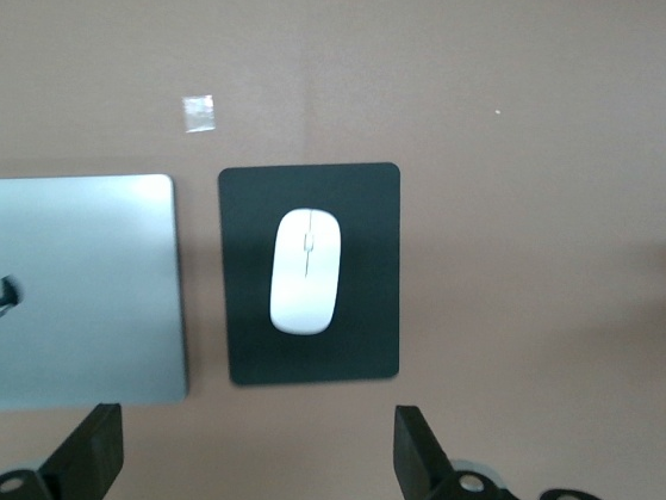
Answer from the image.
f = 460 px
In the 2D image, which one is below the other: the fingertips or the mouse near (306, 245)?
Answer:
The fingertips
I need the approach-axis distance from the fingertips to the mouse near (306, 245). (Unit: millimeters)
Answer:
264 mm
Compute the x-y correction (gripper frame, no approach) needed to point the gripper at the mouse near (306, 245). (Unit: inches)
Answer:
1.0 in to the right; 1.4 in up
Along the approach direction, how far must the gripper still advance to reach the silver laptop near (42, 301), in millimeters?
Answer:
246 mm
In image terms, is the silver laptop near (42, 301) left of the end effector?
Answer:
Yep
